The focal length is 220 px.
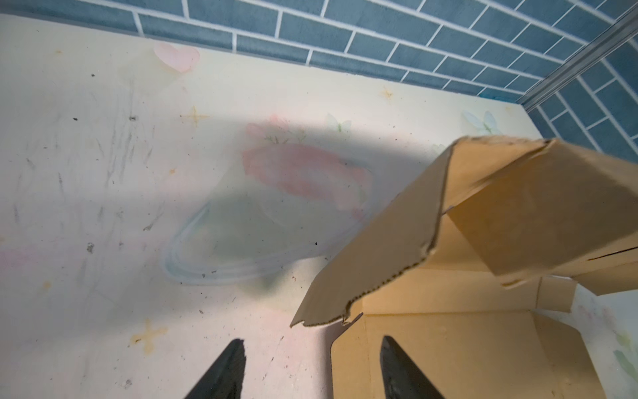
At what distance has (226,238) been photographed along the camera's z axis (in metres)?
0.226

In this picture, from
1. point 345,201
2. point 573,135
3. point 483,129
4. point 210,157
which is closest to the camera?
point 210,157

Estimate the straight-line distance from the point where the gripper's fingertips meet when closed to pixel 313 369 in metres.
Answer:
0.136

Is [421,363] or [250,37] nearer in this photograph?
[421,363]

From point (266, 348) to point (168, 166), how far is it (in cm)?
19.8

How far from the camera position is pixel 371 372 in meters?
0.219

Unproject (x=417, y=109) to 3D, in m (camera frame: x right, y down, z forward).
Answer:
(0.205, -0.194, 0.426)

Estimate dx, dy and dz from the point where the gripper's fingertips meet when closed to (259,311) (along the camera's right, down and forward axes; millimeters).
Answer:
(-47, 31, 116)

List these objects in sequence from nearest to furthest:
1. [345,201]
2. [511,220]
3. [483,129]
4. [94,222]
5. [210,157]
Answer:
1. [511,220]
2. [94,222]
3. [210,157]
4. [345,201]
5. [483,129]

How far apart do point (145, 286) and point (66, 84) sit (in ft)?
0.732

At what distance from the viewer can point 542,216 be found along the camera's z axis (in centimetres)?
9.2

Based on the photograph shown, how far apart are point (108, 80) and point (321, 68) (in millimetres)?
291

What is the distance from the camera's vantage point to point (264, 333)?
0.671 feet

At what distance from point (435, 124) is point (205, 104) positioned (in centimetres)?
40.1

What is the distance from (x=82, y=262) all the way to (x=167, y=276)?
6.4cm

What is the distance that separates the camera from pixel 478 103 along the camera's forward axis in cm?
51.6

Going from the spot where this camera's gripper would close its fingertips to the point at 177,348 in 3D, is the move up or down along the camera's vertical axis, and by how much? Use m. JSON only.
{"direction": "down", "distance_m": 0.048}

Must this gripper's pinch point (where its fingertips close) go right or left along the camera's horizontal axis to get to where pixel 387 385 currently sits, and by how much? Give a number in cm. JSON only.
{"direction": "right", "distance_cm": 2.9}

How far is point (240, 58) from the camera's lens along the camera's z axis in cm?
32.8

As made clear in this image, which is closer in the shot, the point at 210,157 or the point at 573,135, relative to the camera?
the point at 210,157

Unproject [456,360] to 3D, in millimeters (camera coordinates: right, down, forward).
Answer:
(166, 150, 253)

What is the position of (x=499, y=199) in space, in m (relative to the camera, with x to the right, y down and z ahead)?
(0.088, -0.008, 0.104)

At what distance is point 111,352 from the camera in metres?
0.169

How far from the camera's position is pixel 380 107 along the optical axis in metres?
0.392

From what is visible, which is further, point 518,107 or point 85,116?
point 518,107

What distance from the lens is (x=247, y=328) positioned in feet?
0.663

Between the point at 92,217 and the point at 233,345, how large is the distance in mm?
202
